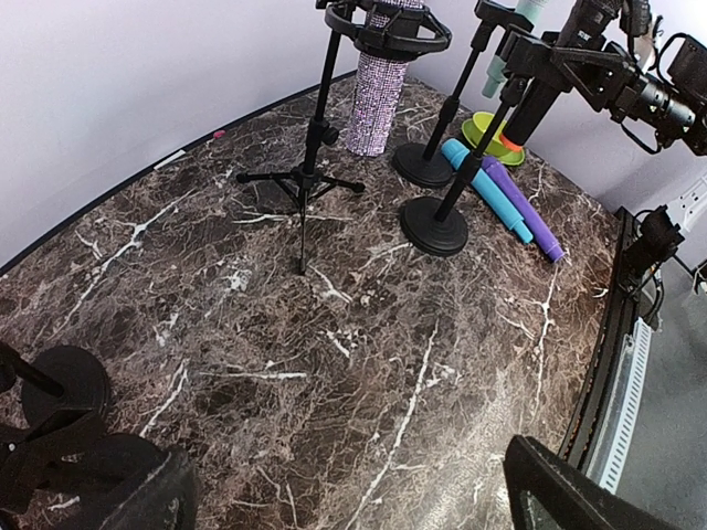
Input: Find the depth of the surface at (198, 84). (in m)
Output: 0.520 m
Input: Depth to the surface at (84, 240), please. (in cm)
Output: 43.1 cm
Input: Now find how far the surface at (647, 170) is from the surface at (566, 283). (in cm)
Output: 44.0 cm
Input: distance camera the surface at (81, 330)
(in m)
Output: 0.366 m
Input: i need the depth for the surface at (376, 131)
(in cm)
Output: 30.7 cm
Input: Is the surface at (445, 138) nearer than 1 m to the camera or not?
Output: yes
